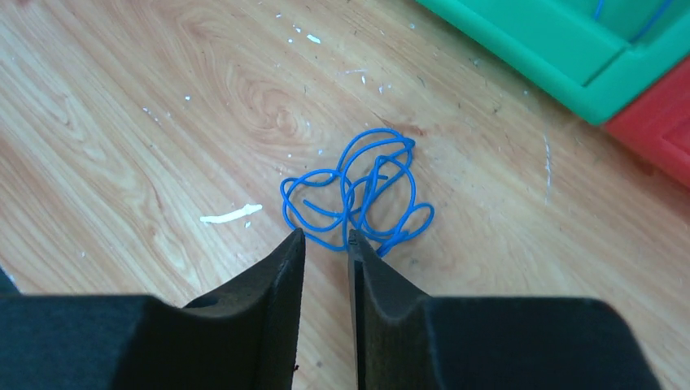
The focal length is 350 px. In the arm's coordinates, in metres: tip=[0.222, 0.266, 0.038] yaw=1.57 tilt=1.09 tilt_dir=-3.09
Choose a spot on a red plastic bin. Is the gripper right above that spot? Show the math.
Red plastic bin: pixel (650, 126)
Going straight down, the gripper lands at: (335, 243)
Gap right in the image: about 0.125 m
Gap up in the image: about 0.040 m
Image right, in the arm's axes = (cos(yaw), sin(yaw)) = (cos(1.57), sin(1.57)) = (0.001, 1.000)
Image up, in the arm's axes = (-sin(yaw), cos(yaw)) = (-1.000, 0.001)
Move = gap right * image right + gap up * image up = 0.125 * (0.001, 1.000) + 0.040 * (-1.000, 0.001) = (-0.040, 0.125) m
Target = tip + move = (0.222, 0.266) + (-0.040, 0.125) = (0.182, 0.391) m
Length of the move = sqrt((-0.040)^2 + 0.125^2) = 0.131 m
Lined up (within 0.02 m)? 0.131 >= 0.02, so no
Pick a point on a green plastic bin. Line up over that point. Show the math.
Green plastic bin: pixel (571, 50)
Going straight down, the gripper lands at: (335, 243)
Gap right in the image: about 0.099 m
Gap up in the image: about 0.071 m
Image right, in the arm's axes = (cos(yaw), sin(yaw)) = (cos(1.57), sin(1.57)) = (0.001, 1.000)
Image up, in the arm's axes = (-sin(yaw), cos(yaw)) = (-1.000, 0.001)
Move = gap right * image right + gap up * image up = 0.099 * (0.001, 1.000) + 0.071 * (-1.000, 0.001) = (-0.071, 0.099) m
Target = tip + move = (0.222, 0.266) + (-0.071, 0.099) = (0.151, 0.365) m
Length of the move = sqrt((-0.071)^2 + 0.099^2) = 0.122 m
Lined up before moving (within 0.02 m)? 0.122 >= 0.02, so no
